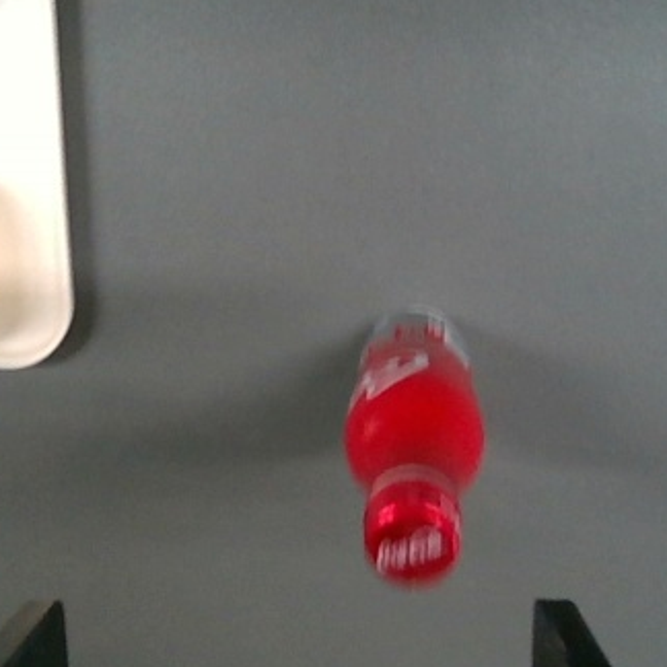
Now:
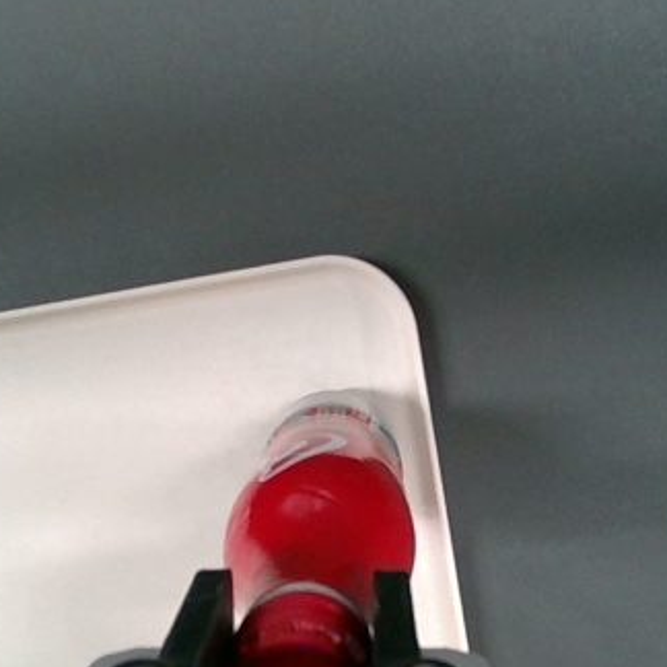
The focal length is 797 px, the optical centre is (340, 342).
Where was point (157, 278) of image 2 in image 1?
out of view
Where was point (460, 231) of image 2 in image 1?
out of view
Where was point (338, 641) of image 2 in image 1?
moved
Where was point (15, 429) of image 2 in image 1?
out of view
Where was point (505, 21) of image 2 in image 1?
out of view
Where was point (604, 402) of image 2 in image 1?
out of view
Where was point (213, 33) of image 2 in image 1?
out of view
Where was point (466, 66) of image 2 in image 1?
out of view
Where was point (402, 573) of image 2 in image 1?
on the gripper
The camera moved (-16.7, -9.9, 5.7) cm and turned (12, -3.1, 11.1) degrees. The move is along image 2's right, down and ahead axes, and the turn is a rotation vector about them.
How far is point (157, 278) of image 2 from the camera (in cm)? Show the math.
Same point in image 1: out of view, so can't triangulate
Depth ≈ 32.9 cm
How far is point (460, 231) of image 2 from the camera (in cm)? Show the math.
Same point in image 1: out of view, so can't triangulate
Depth ≈ 31.7 cm
